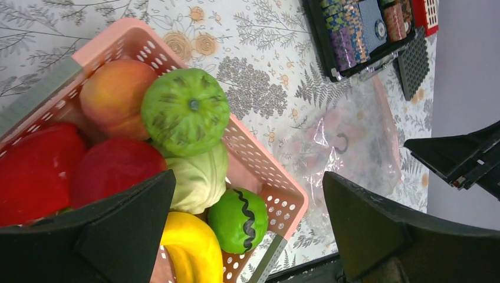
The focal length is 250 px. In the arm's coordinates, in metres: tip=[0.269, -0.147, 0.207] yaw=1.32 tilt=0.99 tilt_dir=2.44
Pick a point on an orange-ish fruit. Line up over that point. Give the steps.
Orange-ish fruit: pixel (115, 88)
Spot straight below the gripper: (185, 161)
Offset right in the image ≈ -0.058 m
Offset up in the image ≈ 0.065 m
Image right, in the arm's axes = (cos(yaw), sin(yaw)) = (cos(1.32), sin(1.32)) = (0.248, 0.969)
Image up, in the arm's axes = (-sin(yaw), cos(yaw)) = (-0.969, 0.248)
Move = offset right × image right + offset up × image up = -0.058 × (0.248, 0.969) + 0.065 × (-0.969, 0.248) = (-0.077, -0.040) m
New position = tip + move = (0.269, -0.147) + (-0.077, -0.040) = (0.192, -0.187) m
Length of the move = √((-0.077)² + (-0.040)²) = 0.087 m
Lined up to begin with (within 0.02 m)? 0.087 ≥ 0.02, so no
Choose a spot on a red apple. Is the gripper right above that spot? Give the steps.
Red apple: pixel (122, 161)
Spot straight below the gripper: (185, 161)
Offset right in the image ≈ -0.058 m
Offset up in the image ≈ 0.005 m
Image right, in the arm's axes = (cos(yaw), sin(yaw)) = (cos(1.32), sin(1.32)) = (0.248, 0.969)
Image up, in the arm's axes = (-sin(yaw), cos(yaw)) = (-0.969, 0.248)
Move = offset right × image right + offset up × image up = -0.058 × (0.248, 0.969) + 0.005 × (-0.969, 0.248) = (-0.019, -0.055) m
New position = tip + move = (0.269, -0.147) + (-0.019, -0.055) = (0.250, -0.202) m
Length of the move = √((-0.019)² + (-0.055)²) = 0.058 m
Lined up (within 0.02 m)? 0.058 ≥ 0.02, so no
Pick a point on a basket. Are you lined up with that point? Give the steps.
Basket: pixel (127, 40)
Spot straight below the gripper: (185, 161)
Offset right in the image ≈ -0.047 m
Offset up in the image ≈ 0.111 m
Image right, in the arm's axes = (cos(yaw), sin(yaw)) = (cos(1.32), sin(1.32)) = (0.248, 0.969)
Image up, in the arm's axes = (-sin(yaw), cos(yaw)) = (-0.969, 0.248)
Move = offset right × image right + offset up × image up = -0.047 × (0.248, 0.969) + 0.111 × (-0.969, 0.248) = (-0.119, -0.018) m
New position = tip + move = (0.269, -0.147) + (-0.119, -0.018) = (0.150, -0.165) m
Length of the move = √((-0.119)² + (-0.018)²) = 0.120 m
Lined up (within 0.02 m)? 0.120 ≥ 0.02, so no
